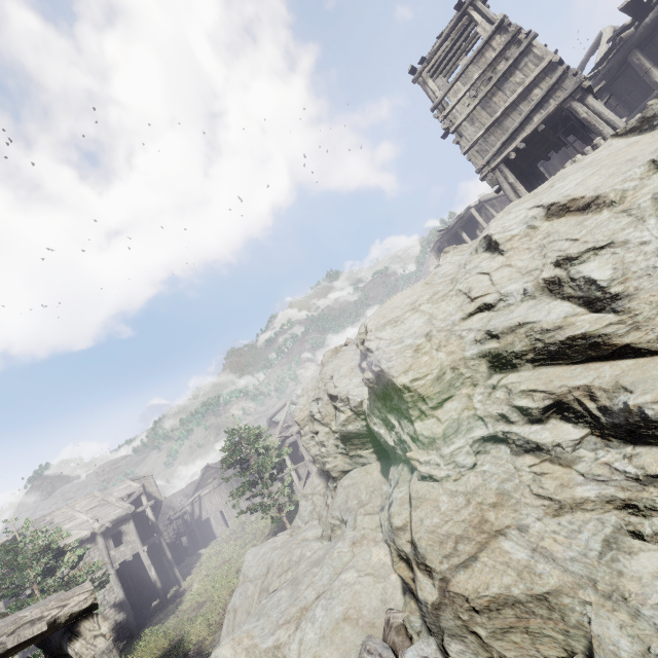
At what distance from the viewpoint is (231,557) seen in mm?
25406

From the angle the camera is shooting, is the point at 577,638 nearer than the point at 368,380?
Yes

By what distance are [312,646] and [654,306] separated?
7.88 metres

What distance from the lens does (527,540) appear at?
4250 millimetres

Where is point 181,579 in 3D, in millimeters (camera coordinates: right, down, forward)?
(-12346, 20950, 27531)

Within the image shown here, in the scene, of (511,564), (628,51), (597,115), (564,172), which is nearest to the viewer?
(511,564)

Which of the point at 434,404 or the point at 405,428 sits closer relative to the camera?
the point at 434,404

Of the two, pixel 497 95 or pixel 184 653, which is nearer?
pixel 497 95

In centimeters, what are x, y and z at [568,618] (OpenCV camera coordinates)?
(269, 326, 371)

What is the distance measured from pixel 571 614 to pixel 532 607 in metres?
0.40

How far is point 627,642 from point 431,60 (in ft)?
57.3

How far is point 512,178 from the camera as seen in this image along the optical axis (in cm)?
1214

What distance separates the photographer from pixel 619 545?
12.4ft

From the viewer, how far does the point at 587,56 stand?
64.4 ft

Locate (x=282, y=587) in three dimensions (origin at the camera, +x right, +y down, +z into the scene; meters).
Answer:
(-1.21, 6.71, 8.53)

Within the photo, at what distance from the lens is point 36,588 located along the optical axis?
15828mm

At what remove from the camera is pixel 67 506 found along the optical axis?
88.7ft

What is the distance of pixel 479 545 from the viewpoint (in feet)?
14.7

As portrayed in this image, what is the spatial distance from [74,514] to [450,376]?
32911mm

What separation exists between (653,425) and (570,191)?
3.78 metres

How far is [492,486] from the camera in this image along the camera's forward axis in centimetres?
474

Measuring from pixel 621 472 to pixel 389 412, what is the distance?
12.1ft

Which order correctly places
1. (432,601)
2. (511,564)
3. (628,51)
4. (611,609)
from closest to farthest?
(611,609) < (511,564) < (432,601) < (628,51)
